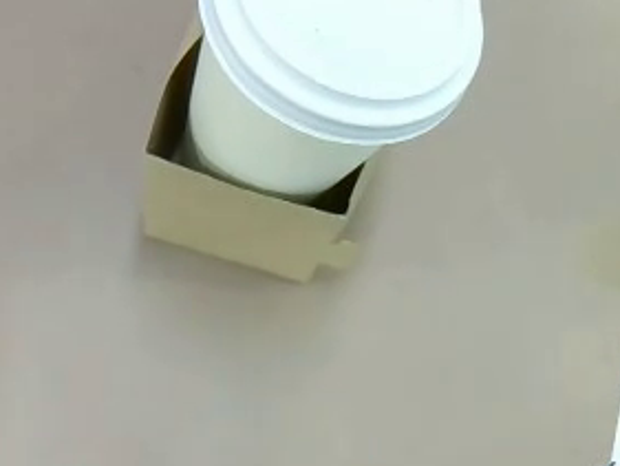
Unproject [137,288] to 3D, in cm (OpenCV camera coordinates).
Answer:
(-8.3, 2.6, 37.8)

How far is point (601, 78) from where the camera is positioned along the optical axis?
47.2cm

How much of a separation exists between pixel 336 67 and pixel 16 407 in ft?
0.744

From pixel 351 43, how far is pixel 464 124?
0.726ft

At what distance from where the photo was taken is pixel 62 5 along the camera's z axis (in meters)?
0.422

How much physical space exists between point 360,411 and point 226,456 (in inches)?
2.68

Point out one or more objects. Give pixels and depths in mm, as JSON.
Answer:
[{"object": "carrier", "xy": [248, 197], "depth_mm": 309}]

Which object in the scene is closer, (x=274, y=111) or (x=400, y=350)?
(x=274, y=111)

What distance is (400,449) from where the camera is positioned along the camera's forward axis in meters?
0.374

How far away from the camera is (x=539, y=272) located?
0.419 meters

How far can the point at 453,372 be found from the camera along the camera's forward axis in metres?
0.392

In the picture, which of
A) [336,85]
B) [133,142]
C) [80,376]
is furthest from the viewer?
[133,142]

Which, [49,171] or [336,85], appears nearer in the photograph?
[336,85]

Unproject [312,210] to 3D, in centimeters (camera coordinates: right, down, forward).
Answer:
(0.1, -0.8, 30.4)

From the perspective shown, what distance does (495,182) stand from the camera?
432mm

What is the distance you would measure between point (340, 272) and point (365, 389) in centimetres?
6.0

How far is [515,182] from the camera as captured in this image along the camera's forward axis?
1.425 feet

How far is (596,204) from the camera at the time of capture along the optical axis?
440 mm
